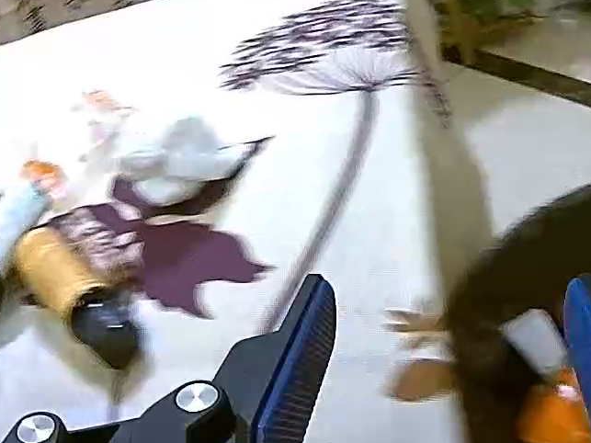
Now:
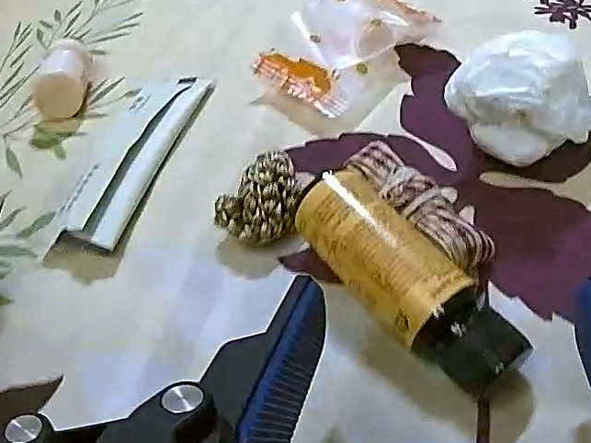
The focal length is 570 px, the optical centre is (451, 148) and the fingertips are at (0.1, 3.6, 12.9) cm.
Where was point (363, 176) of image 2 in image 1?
[54, 231]
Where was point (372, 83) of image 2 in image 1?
[92, 168]
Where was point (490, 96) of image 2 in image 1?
[127, 157]
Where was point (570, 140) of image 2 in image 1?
[207, 179]
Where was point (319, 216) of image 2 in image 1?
[22, 259]
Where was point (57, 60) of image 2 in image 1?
out of view
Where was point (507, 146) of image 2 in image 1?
[156, 192]
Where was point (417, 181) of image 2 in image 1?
[92, 229]
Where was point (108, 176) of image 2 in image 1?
out of view
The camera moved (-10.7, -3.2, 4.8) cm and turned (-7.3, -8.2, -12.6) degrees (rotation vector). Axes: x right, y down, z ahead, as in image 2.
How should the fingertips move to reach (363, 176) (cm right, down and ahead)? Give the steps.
Same point in image 1: (54, 231)
Lens distortion: too large to triangulate
Estimated depth ~ 16.9 cm
Right of the camera = (x - centre x) * depth / focal length = (363 - 451) * 16.9 / 570 = -2.6 cm
Down from the camera = (y - centre y) * depth / focal length = (176 - 148) * 16.9 / 570 = 0.8 cm
Offset = (right, down, depth) - fingertips = (-2.6, 0.8, 16.9) - (0.1, 3.6, 12.9) = (-2.7, -2.8, 4.0) cm
Between the fingers? no
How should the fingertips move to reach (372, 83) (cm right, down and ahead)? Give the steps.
Same point in image 1: (92, 168)
Lens distortion: too large to triangulate
Estimated depth ~ 21.8 cm
Right of the camera = (x - centre x) * depth / focal length = (372 - 451) * 21.8 / 570 = -3.0 cm
Down from the camera = (y - centre y) * depth / focal length = (83 - 148) * 21.8 / 570 = -2.5 cm
Offset = (right, down, depth) - fingertips = (-3.0, -2.5, 21.8) - (0.1, 3.6, 12.9) = (-3.1, -6.1, 8.9) cm
Between the fingers? no
